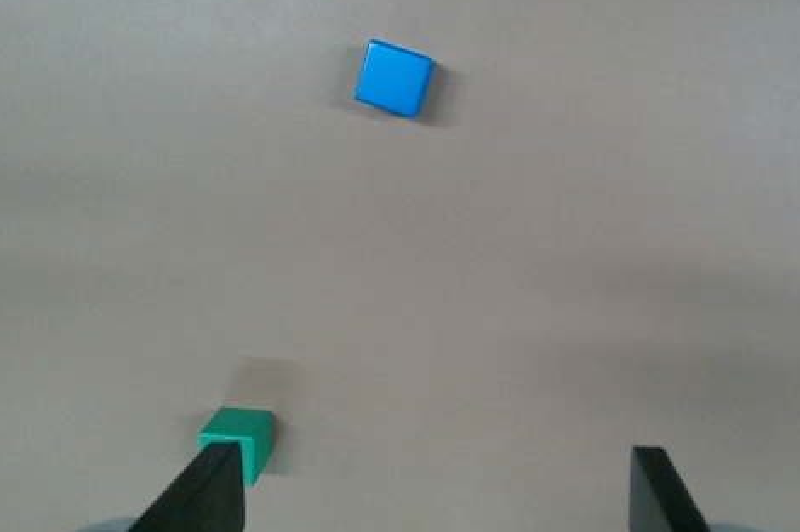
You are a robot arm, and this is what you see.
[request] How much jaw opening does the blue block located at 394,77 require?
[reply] 0.050 meters
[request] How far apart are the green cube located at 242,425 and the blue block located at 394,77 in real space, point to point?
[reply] 0.346 meters
